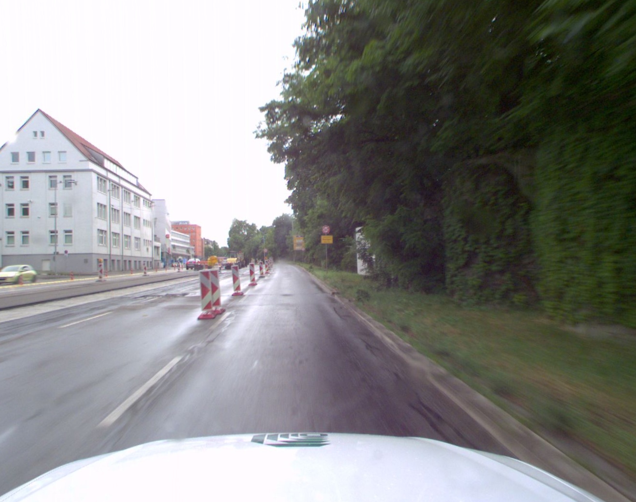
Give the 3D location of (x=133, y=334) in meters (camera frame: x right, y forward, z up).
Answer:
(-3.83, 9.37, -1.71)

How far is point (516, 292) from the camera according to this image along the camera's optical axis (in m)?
11.8

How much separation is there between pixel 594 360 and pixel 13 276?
1503 inches

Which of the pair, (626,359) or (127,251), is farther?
(127,251)

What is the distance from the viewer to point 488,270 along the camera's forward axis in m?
12.4

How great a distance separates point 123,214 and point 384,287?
66.8 m

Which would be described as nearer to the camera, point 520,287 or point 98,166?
point 520,287

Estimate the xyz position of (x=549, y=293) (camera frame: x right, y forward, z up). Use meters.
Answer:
(4.53, 9.62, -0.85)

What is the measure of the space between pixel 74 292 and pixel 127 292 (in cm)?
233

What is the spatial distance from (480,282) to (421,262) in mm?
3377

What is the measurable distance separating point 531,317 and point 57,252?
64.0m

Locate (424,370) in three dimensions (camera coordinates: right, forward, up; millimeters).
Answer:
(1335, 6074, -1503)

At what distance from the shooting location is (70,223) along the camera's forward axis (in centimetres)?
6124

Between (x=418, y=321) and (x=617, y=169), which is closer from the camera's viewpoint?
(x=617, y=169)

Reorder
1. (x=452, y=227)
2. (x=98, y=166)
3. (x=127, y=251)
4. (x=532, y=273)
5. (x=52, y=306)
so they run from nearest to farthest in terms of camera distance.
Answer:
1. (x=532, y=273)
2. (x=452, y=227)
3. (x=52, y=306)
4. (x=98, y=166)
5. (x=127, y=251)

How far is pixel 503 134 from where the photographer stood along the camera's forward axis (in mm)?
10444

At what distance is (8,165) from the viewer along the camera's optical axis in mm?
60735

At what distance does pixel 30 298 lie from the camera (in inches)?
678

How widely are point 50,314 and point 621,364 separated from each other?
43.6 feet

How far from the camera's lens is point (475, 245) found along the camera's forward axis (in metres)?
12.3

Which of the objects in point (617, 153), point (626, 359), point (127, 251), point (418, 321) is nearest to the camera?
point (626, 359)

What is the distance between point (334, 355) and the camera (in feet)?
24.3

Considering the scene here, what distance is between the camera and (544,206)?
953 cm
